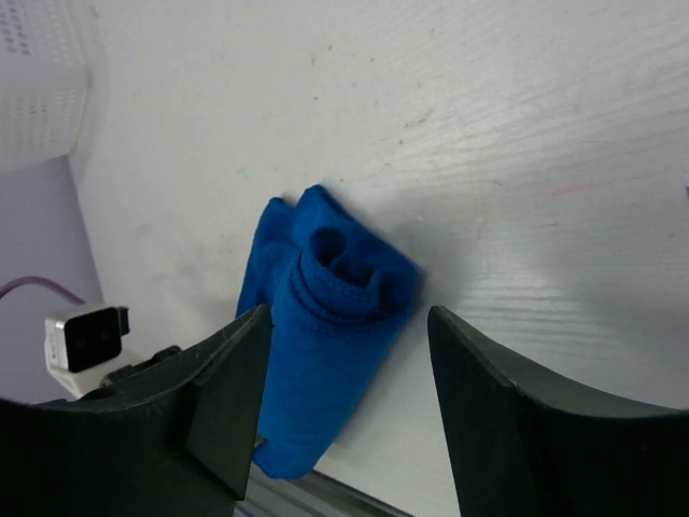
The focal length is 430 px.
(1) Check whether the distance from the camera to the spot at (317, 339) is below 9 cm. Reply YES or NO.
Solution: NO
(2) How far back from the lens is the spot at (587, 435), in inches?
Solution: 2.0 in
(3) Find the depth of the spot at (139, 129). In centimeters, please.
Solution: 43.2 cm
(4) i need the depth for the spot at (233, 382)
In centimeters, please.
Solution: 10.2 cm
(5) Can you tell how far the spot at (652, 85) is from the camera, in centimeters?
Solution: 12.5 cm
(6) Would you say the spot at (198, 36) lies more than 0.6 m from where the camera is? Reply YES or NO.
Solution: NO
